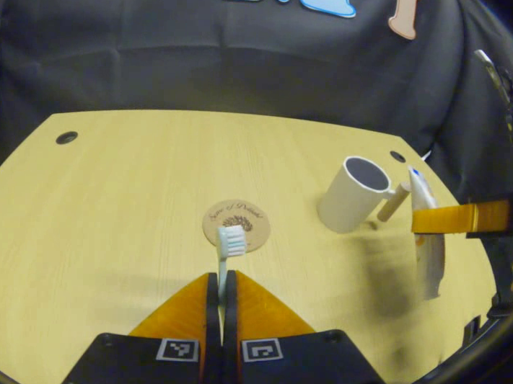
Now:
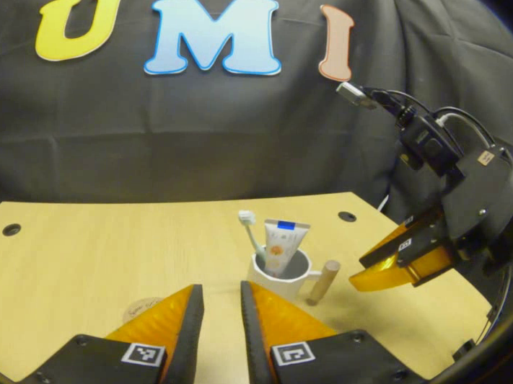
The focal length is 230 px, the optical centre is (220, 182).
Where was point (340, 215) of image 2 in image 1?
[391, 153]
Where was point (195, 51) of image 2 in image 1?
out of view
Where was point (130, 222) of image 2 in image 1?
[202, 128]
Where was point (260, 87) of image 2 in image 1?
[336, 24]
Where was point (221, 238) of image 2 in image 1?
[292, 151]
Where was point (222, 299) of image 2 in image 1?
[298, 204]
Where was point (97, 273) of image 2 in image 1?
[173, 172]
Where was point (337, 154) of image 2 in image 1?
[394, 100]
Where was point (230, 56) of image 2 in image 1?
out of view
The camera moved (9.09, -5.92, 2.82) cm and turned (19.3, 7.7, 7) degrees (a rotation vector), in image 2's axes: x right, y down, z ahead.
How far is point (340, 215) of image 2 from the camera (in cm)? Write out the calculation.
Same point in image 1: (391, 153)
Lens distortion: too large to triangulate
Depth by eye ≈ 60.1 cm
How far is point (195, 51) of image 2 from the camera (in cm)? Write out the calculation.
Same point in image 1: out of view, so can't triangulate
Depth by eye ≈ 59.2 cm
